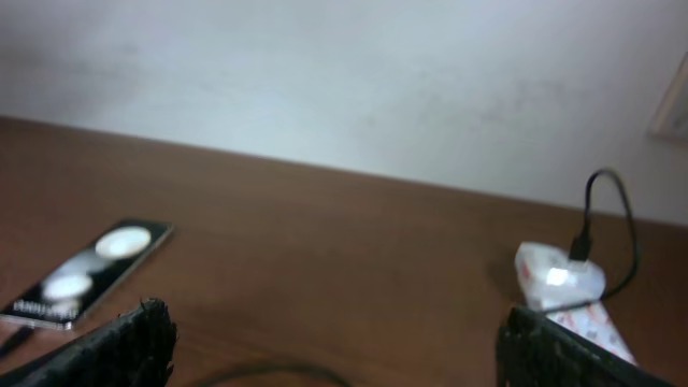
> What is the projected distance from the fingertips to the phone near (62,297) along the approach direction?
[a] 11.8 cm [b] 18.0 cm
b
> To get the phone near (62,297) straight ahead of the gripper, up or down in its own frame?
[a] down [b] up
a
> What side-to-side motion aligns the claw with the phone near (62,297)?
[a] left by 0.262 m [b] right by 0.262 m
a
